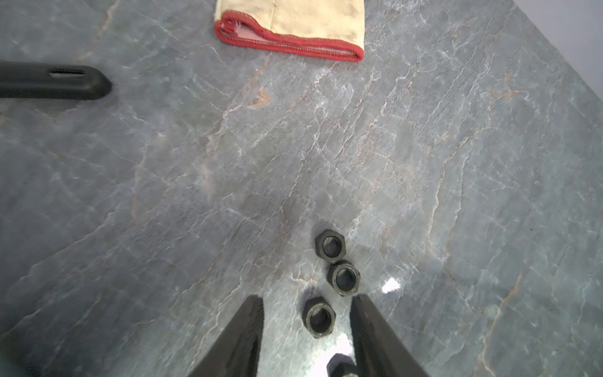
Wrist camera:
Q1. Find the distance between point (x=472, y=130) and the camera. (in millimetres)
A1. 207

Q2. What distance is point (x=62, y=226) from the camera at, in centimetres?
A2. 14.0

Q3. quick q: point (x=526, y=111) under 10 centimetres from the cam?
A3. No

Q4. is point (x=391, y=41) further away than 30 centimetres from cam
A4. No

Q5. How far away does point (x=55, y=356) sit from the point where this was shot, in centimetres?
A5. 12.9

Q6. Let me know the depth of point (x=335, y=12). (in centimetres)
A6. 19.2

